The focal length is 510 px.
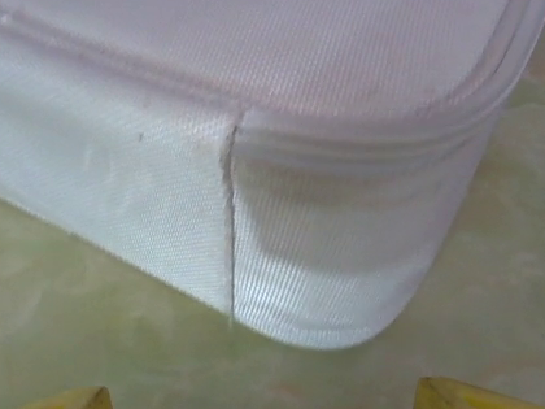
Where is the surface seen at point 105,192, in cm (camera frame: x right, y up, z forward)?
(-5.5, 0.4, 16.3)

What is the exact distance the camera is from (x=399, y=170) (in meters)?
0.115

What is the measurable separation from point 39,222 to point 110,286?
0.154ft

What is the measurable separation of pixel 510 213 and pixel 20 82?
196mm

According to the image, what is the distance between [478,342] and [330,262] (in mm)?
75

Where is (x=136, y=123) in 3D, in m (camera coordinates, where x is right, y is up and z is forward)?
(-0.035, 0.021, 0.130)

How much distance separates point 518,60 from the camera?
0.446 feet

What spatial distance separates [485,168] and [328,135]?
155 millimetres

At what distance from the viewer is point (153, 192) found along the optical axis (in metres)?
0.148

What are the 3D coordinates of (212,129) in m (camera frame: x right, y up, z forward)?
(-0.014, 0.018, 0.118)

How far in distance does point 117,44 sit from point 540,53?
0.279m

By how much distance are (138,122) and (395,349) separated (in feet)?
0.373

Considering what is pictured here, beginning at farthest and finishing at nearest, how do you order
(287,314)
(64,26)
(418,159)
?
(287,314) → (64,26) → (418,159)

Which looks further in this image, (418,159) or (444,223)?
(444,223)

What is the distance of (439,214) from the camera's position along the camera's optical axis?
0.453ft

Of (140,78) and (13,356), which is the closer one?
(140,78)

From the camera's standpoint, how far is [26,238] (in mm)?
199

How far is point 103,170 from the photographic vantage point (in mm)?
155

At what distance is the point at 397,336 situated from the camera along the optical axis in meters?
0.177

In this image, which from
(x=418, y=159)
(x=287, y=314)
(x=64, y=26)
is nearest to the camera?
(x=418, y=159)

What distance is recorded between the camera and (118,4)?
0.145 metres

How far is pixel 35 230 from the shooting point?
20.2 centimetres
